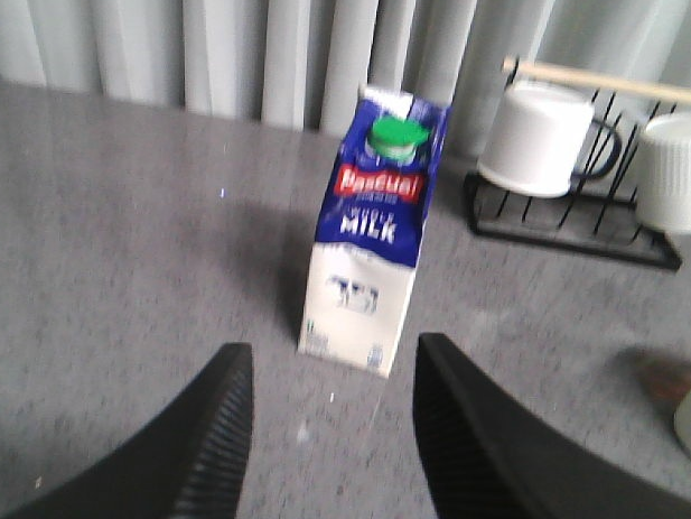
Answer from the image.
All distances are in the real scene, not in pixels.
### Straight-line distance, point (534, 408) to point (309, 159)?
40.8 cm

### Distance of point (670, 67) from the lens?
67.5 cm

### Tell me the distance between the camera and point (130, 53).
72.1 cm

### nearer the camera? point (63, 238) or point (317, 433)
point (317, 433)

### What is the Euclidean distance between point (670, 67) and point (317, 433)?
62.5 cm

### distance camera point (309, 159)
69.6 cm

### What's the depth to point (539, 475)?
6.9 cm

